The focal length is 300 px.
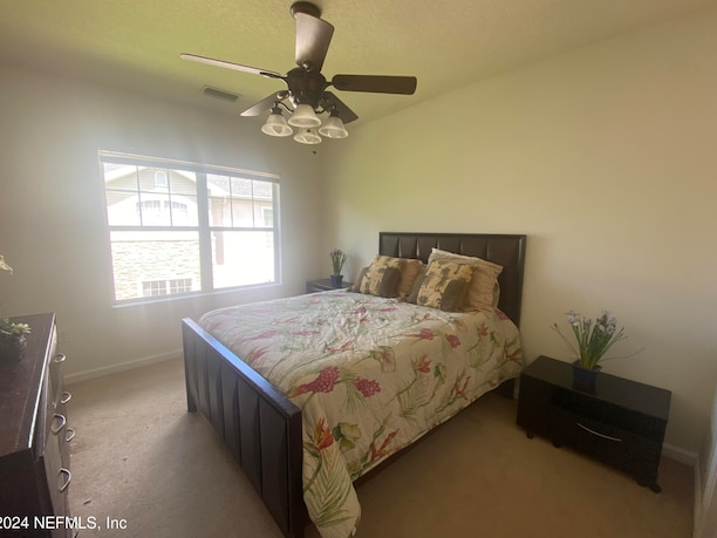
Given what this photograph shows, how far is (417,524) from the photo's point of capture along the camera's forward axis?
56.3 inches

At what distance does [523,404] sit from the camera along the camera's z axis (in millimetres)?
2050

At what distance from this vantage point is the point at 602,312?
82.6 inches

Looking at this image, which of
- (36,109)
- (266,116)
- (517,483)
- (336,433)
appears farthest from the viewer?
(266,116)

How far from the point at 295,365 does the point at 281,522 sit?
642 mm

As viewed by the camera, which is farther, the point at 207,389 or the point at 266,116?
the point at 266,116

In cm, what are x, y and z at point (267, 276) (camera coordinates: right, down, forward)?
(-124, 9, 408)

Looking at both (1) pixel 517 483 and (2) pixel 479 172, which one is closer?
(1) pixel 517 483

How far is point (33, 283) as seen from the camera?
8.07 ft

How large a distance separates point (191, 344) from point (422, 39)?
256 cm

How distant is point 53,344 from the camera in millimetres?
1529

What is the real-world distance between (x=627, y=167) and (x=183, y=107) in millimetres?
3858

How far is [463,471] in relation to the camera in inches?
68.7

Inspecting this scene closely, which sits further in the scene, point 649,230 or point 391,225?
point 391,225

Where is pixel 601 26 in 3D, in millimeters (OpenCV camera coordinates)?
(1498, -1495, 1851)

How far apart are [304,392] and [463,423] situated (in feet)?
4.91

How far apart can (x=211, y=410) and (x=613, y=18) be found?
3.39m

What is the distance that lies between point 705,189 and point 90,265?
454cm

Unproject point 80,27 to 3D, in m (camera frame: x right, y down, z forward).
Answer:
(-1.75, -1.52, 1.87)

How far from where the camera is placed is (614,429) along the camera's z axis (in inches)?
67.5

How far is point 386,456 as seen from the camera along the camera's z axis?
149cm

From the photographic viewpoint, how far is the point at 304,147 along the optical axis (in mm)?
4089

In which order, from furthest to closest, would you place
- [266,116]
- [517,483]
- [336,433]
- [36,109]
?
[266,116]
[36,109]
[517,483]
[336,433]
